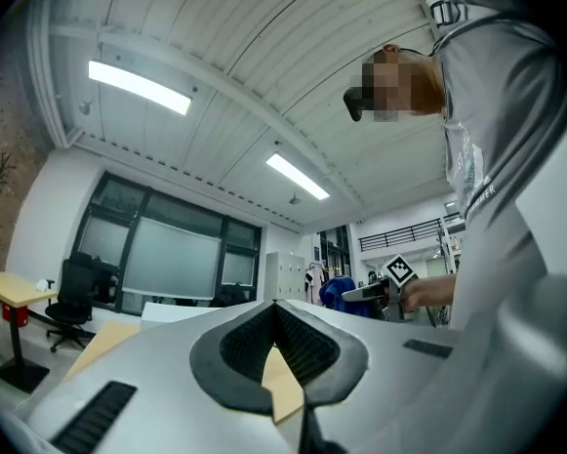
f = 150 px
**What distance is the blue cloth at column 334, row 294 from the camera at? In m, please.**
0.344 meters

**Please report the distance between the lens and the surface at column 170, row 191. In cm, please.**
236.5 centimeters

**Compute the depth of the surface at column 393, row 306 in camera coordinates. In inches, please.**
10.9 inches

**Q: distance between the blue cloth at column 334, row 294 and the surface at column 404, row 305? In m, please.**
0.177 meters

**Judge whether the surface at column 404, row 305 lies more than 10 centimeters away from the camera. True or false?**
true

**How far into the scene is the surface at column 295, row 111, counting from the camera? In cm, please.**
146.3 centimeters

